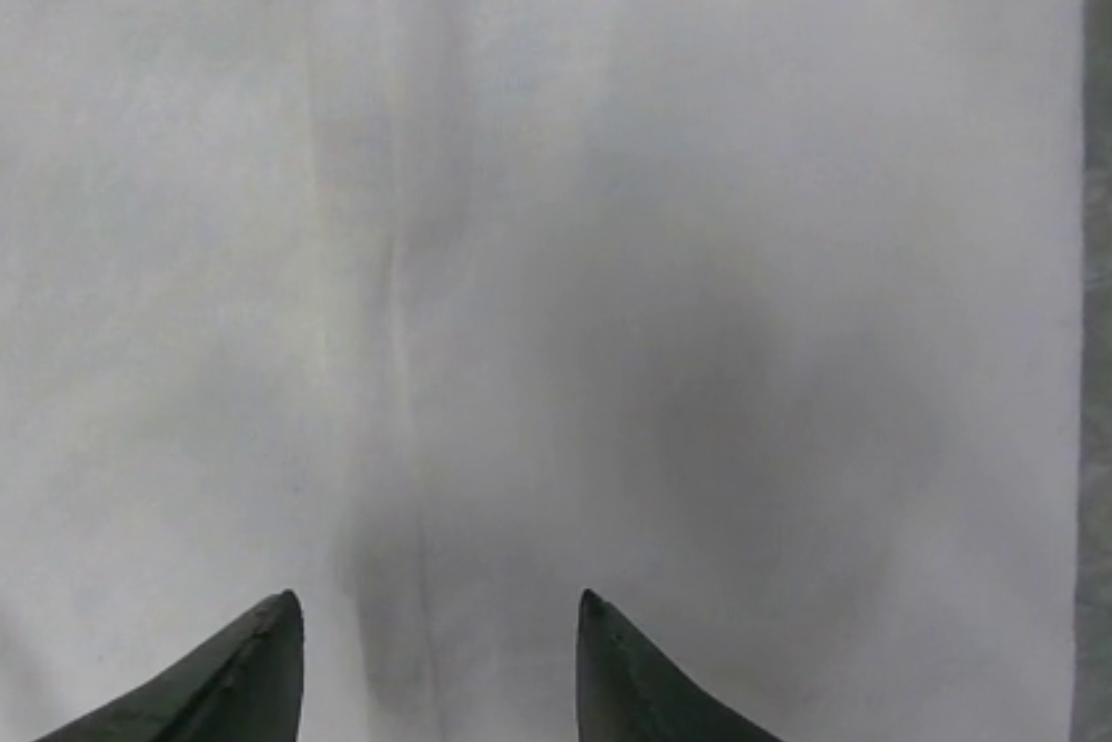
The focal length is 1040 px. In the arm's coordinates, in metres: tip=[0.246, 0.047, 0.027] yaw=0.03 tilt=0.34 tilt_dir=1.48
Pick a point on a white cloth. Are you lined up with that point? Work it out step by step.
White cloth: at (431, 246)
Where the gripper would land: (434, 541)
Offset right in the image ≈ 0.000 m
Offset up in the image ≈ 0.048 m
Image right, in the arm's axes = (cos(yaw), sin(yaw)) = (cos(0.03), sin(0.03)) = (1.000, 0.030)
Image up, in the arm's axes = (-sin(yaw), cos(yaw)) = (-0.030, 1.000)
Move = offset right × image right + offset up × image up = 0.000 × (1.000, 0.030) + 0.048 × (-0.030, 1.000) = (-0.001, 0.048) m
New position = tip + move = (0.246, 0.047) + (-0.001, 0.048) = (0.245, 0.095) m
Length of the move = √((-0.001)² + 0.048²) = 0.048 m
Lined up (within 0.02 m)? 0.048 ≥ 0.02, so no
